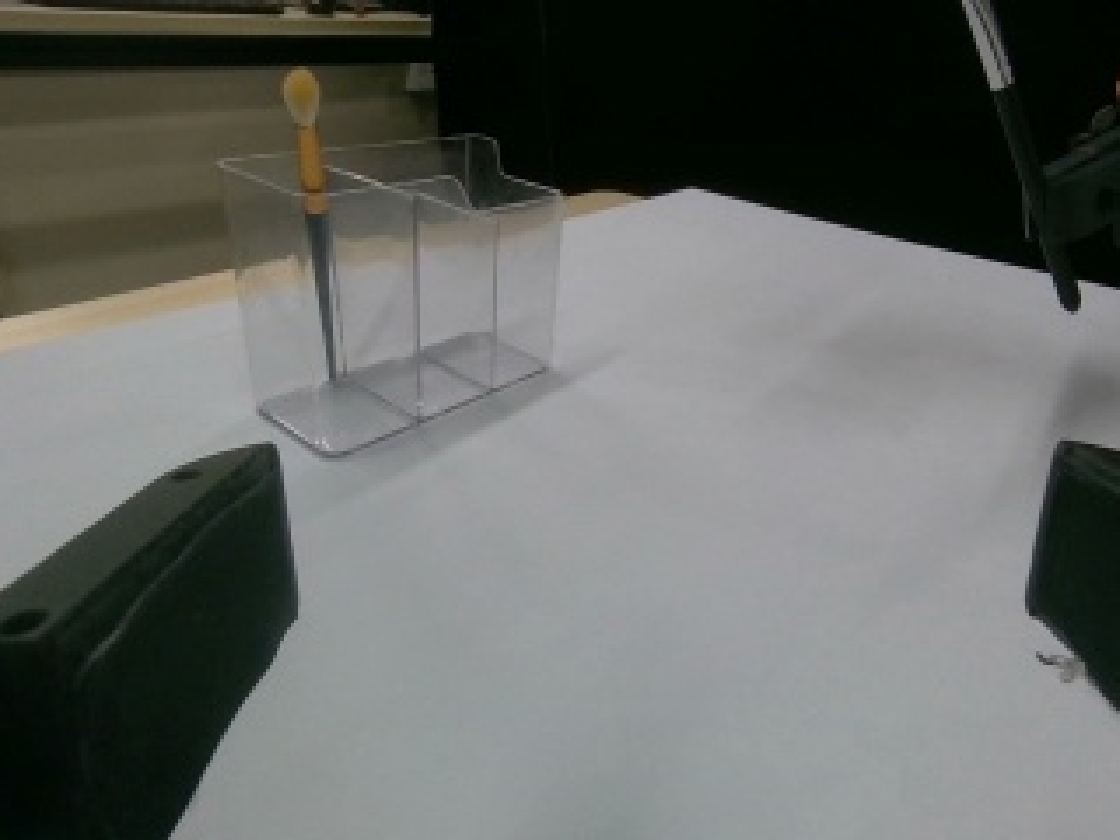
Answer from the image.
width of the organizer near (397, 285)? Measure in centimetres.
13.1 cm.
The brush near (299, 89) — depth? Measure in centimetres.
21.0 cm.
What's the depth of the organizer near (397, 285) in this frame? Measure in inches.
11.0 in.
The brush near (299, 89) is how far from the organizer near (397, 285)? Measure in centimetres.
8.2 cm.
